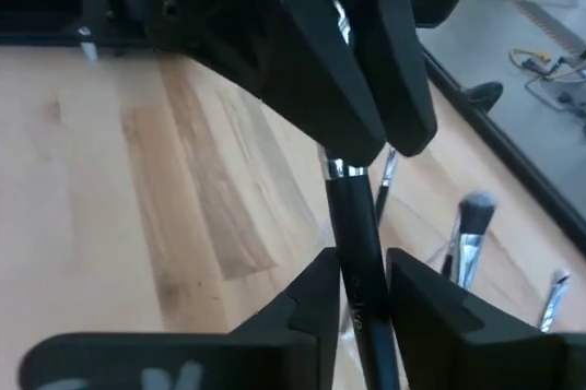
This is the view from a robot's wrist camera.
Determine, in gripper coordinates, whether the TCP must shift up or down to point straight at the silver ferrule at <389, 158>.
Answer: down
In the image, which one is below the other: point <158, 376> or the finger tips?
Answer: point <158, 376>
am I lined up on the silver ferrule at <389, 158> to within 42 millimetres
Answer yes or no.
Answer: no
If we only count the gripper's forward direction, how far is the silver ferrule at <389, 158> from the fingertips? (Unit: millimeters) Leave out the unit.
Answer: 277
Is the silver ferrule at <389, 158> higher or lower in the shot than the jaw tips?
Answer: higher
